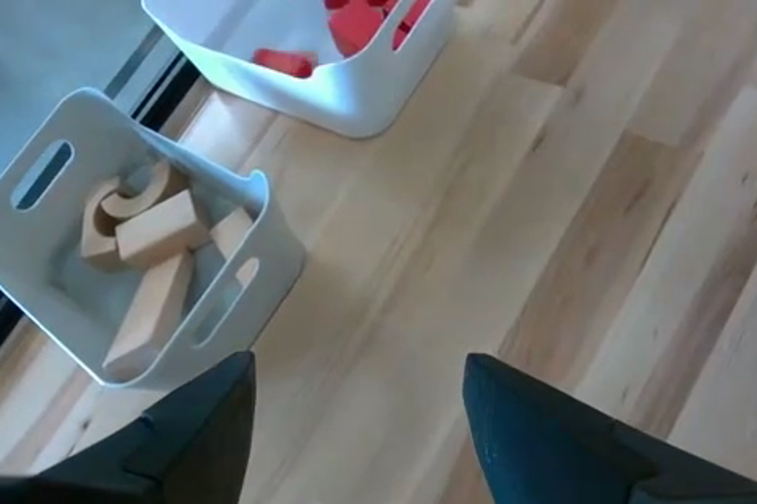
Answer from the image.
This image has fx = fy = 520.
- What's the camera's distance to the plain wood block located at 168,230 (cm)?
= 34.8
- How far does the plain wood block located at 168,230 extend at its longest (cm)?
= 6.3
